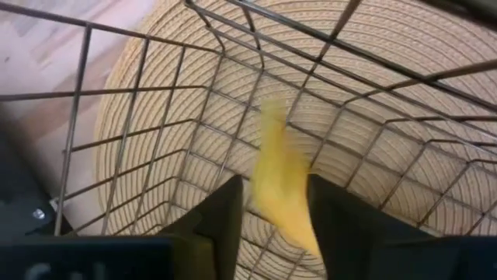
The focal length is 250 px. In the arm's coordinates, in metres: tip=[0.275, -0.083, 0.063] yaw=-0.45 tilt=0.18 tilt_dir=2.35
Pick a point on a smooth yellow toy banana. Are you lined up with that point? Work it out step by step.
Smooth yellow toy banana: pixel (282, 166)
Where the gripper would land: (282, 142)
Error right in the picture ≈ 0.002 m
Error up in the picture ≈ -0.013 m
Picture right, in the arm's axes = (cos(yaw), sin(yaw)) = (cos(-0.45), sin(-0.45)) = (0.900, -0.435)
Picture up, in the arm's axes = (-sin(yaw), cos(yaw)) = (0.435, 0.900)
Move = error right × picture right + error up × picture up = 0.002 × (0.900, -0.435) + (-0.013) × (0.435, 0.900) = (-0.004, -0.013) m
Goal = tip + move = (0.275, -0.083) + (-0.004, -0.013) = (0.271, -0.096) m
Distance to move = √((-0.004)² + (-0.013)²) = 0.014 m
Lined up (within 0.02 m)? 0.014 < 0.02, so yes
